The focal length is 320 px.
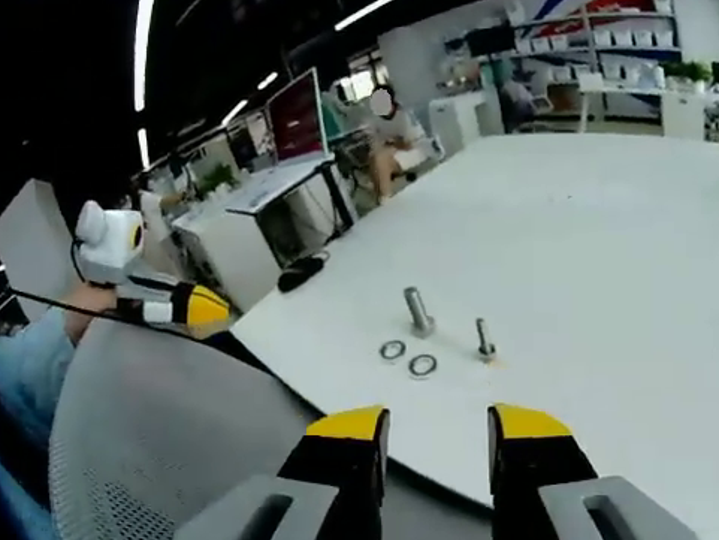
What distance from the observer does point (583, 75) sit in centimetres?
186.0

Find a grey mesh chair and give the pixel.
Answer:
(148, 462)

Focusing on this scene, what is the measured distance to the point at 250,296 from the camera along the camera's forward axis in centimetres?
242.5

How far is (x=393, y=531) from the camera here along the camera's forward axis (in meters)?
0.21

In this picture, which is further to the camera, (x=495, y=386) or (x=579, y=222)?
(x=579, y=222)

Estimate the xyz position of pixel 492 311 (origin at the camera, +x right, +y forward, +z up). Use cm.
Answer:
(16.9, 37.7, -5.5)

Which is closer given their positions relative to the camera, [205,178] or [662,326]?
[662,326]

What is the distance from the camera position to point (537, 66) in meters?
3.98

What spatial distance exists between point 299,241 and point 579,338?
2.40 metres

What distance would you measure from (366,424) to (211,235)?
7.725 feet

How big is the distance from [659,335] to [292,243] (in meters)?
2.47

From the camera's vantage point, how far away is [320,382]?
40.1 centimetres

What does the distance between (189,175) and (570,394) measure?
4806 mm

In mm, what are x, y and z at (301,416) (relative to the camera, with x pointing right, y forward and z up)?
(-81, 367, -182)

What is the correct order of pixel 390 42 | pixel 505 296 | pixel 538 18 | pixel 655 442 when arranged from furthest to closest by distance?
pixel 390 42 > pixel 538 18 > pixel 505 296 > pixel 655 442

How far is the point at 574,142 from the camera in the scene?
2.631 feet

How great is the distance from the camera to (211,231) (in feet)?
7.03

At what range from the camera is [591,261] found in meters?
0.36
